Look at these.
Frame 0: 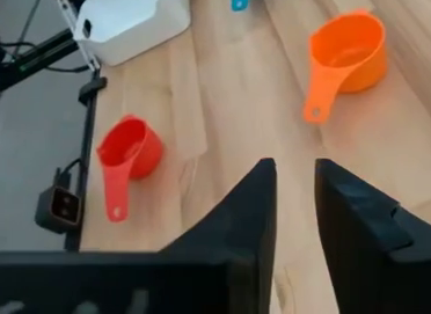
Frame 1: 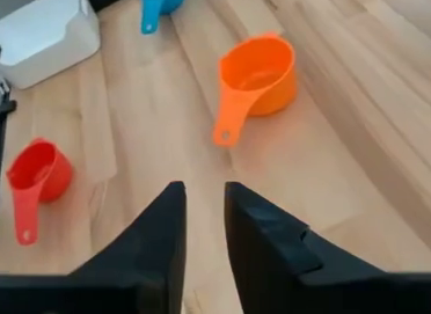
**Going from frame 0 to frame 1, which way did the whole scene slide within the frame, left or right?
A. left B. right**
A

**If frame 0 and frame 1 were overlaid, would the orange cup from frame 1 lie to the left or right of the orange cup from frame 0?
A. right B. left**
B

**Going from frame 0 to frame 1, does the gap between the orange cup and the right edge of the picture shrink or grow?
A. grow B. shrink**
A

